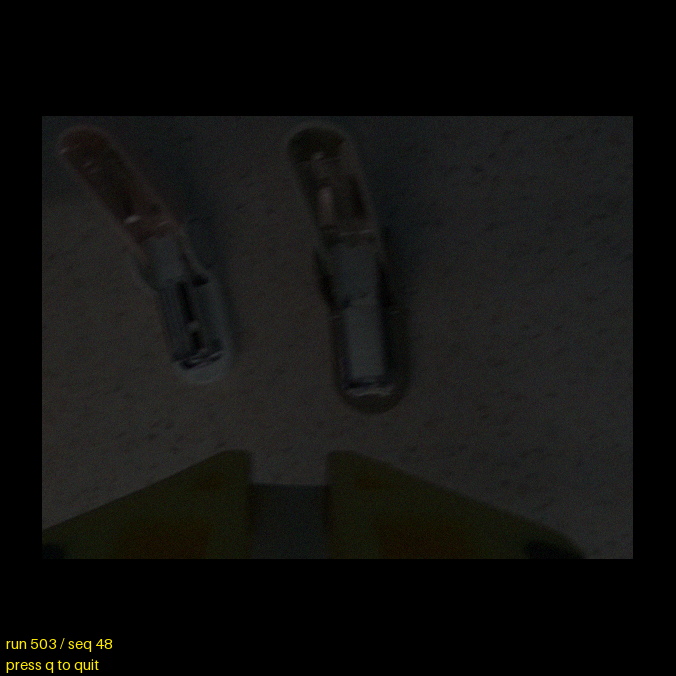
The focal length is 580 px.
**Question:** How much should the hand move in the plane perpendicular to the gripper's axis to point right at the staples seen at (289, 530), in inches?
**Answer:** 0.0 inches left and 0.2 inches down

